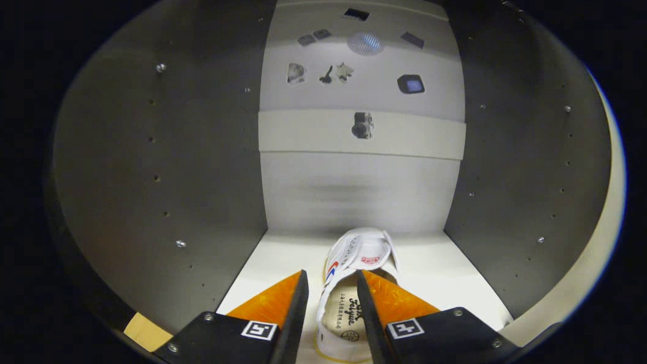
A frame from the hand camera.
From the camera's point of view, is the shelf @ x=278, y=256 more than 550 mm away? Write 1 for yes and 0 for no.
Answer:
0
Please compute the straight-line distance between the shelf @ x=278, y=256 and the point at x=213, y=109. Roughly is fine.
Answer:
roughly 245 mm
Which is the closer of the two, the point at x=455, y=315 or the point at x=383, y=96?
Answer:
the point at x=455, y=315
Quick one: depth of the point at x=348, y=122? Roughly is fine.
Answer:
roughly 301 mm
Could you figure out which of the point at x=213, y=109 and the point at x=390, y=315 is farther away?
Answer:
the point at x=213, y=109
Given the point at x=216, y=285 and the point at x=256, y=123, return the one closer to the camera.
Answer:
the point at x=216, y=285
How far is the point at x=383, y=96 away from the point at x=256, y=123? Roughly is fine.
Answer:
roughly 207 mm
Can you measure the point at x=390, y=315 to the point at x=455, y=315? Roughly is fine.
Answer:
roughly 33 mm
